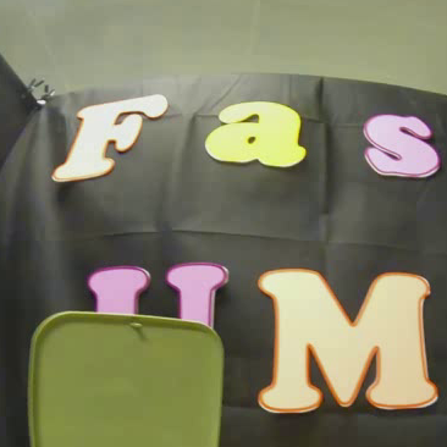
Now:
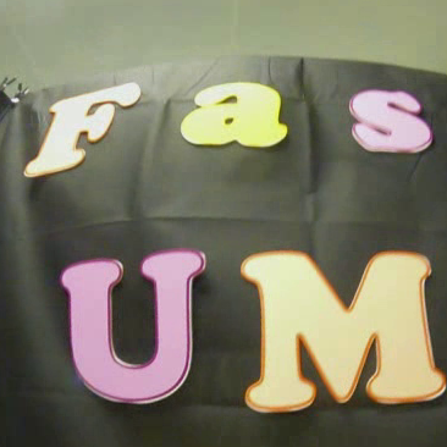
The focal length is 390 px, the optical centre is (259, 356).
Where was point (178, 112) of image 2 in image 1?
[204, 128]
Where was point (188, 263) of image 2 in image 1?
[211, 275]
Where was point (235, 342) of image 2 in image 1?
[250, 349]
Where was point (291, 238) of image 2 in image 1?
[305, 256]
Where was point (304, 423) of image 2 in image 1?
[310, 424]
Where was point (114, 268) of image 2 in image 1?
[140, 275]
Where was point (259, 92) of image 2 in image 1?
[280, 112]
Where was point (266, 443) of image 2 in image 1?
[274, 442]
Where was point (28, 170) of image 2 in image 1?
[57, 175]
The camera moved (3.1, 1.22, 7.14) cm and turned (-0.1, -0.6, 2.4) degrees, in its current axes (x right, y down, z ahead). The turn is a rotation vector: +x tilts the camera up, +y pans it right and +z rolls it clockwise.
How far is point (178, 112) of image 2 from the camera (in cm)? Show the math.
Match in image 1: (204, 128)
Lens distortion: too large to triangulate
Depth ≈ 71.0 cm
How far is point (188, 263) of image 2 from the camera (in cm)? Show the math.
Match in image 1: (211, 275)
Lens distortion: too large to triangulate
Depth ≈ 66.2 cm
